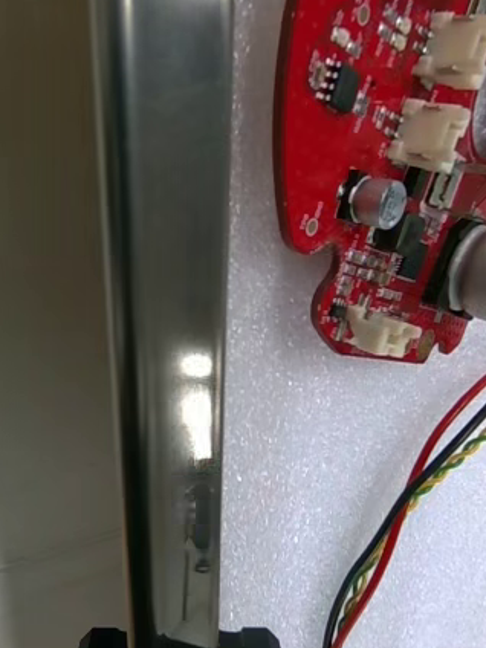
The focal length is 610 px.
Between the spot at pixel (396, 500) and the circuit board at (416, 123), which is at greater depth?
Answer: The spot at pixel (396, 500)
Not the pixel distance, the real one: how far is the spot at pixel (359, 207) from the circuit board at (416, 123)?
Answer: 0.024 metres
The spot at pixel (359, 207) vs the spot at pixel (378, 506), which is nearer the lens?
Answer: The spot at pixel (359, 207)
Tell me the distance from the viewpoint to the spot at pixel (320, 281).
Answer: 0.157 metres
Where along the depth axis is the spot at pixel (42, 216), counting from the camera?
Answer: 0.097 metres
